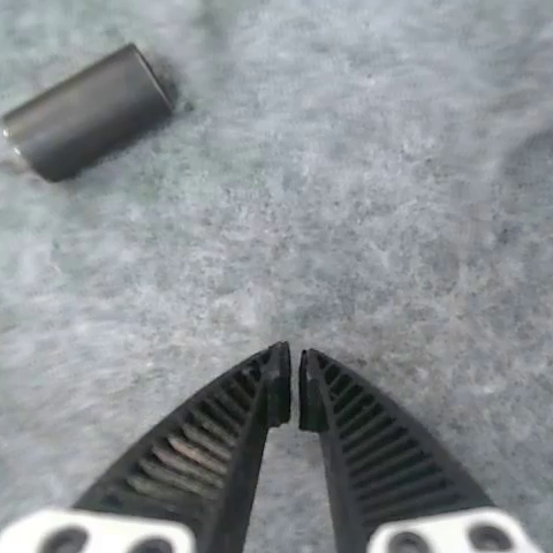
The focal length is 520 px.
What size is the sleeve located at x=89, y=113 along its longest edge? Give it in centimetres. Judging from the image, the sleeve located at x=89, y=113 is about 3.5 cm long.
